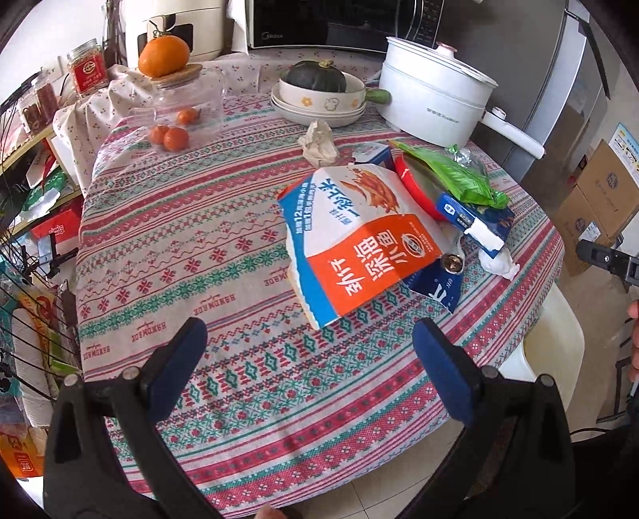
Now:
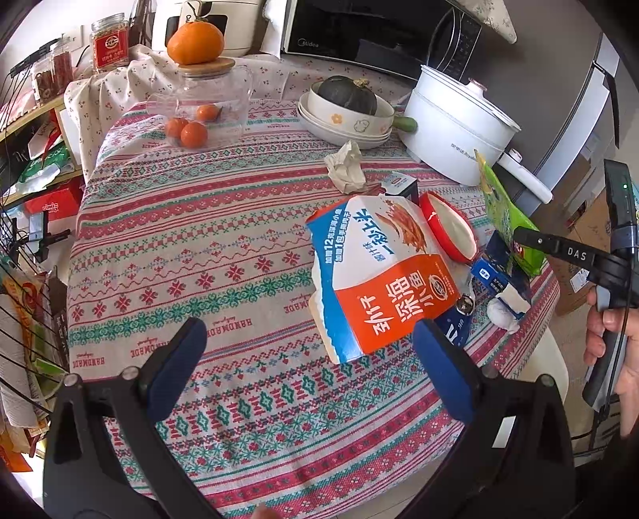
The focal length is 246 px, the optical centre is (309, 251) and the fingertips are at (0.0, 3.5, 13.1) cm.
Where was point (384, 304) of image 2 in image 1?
[354, 264]
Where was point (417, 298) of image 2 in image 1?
[387, 255]
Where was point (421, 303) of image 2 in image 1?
[391, 260]
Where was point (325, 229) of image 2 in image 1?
[294, 202]
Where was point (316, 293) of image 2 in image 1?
[291, 263]
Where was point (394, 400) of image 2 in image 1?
[381, 364]
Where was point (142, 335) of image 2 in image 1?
[140, 321]
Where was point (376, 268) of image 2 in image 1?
[343, 231]
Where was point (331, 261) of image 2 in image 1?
[301, 231]
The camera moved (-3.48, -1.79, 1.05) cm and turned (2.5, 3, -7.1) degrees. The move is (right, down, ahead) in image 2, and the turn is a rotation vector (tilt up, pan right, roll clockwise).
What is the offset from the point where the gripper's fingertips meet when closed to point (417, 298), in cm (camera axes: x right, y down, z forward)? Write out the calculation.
In image 1: (387, 255)
Lens distortion: too large to triangulate
Estimated depth: about 17.5 cm
Right of the camera: about 8.4 cm
Down from the camera: about 3.6 cm
From the fingertips = (right, down, depth) - fingertips = (8.4, 3.6, 17.5) - (0.0, 3.5, 13.1) = (8.4, 0.1, 4.4) cm
Is that point where the fingertips would close? no
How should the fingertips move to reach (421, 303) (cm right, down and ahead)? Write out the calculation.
In image 1: (391, 260)
Lens distortion: too large to triangulate
Estimated depth: about 17.3 cm
Right of the camera: about 8.7 cm
Down from the camera: about 4.0 cm
From the fingertips = (right, down, depth) - fingertips = (8.7, 4.0, 17.3) - (0.0, 3.5, 13.1) = (8.7, 0.5, 4.2) cm
Is that point where the fingertips would close? no
